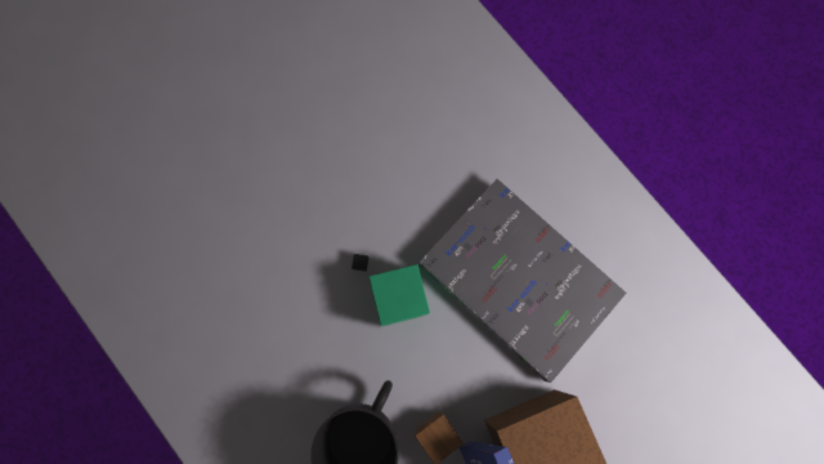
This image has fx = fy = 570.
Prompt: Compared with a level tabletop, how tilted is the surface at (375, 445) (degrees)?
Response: 0°.

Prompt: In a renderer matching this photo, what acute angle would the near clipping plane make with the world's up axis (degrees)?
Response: 79°.

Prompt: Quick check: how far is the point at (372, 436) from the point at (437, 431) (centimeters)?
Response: 7.9 cm.

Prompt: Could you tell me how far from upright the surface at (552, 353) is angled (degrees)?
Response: 90°.

